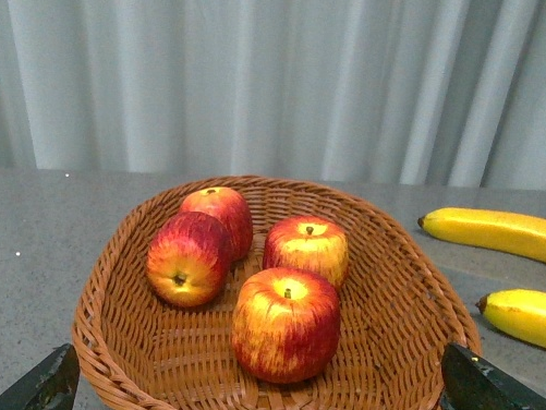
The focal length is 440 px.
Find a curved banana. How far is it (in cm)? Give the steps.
Pixel: (524, 236)
Opposite edges: (488, 248), (497, 211)
Span in pixels = √((497 - 488)² + (248 - 211)²) = 38 px
Actual span ≈ 4.1 cm
Depth = focal length · actual span / span in pixels = 440 · 4.1 / 38 = 47.5 cm
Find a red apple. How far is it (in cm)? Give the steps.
Pixel: (221, 203)
Opposite edges: (199, 191), (252, 240)
Span in pixels = √((252 - 199)² + (240 - 191)²) = 72 px
Actual span ≈ 6.6 cm
Depth = focal length · actual span / span in pixels = 440 · 6.6 / 72 = 40.3 cm
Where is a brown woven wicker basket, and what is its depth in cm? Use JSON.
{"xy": [159, 361], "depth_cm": 29.7}
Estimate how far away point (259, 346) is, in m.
0.26
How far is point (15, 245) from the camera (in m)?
0.47
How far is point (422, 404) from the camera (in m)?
0.19
